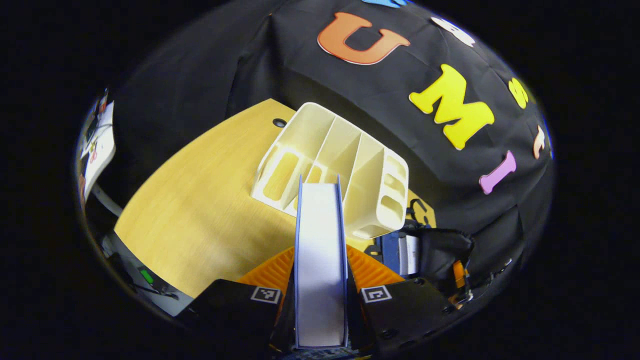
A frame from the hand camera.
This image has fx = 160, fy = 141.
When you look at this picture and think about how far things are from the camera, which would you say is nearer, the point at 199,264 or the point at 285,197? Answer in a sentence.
The point at 199,264 is the nearer one.
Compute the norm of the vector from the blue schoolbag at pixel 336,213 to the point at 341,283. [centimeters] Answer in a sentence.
I don't see the blue schoolbag anywhere in the frame.
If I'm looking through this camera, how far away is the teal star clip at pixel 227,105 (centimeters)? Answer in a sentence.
There isn't a teal star clip in this view.
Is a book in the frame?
Yes
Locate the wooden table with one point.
200,220
